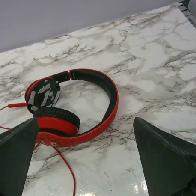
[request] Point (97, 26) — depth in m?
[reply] 0.541
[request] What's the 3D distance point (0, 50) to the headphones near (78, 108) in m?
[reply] 0.406
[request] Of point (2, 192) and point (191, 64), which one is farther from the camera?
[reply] point (191, 64)
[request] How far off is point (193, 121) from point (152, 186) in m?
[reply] 0.250
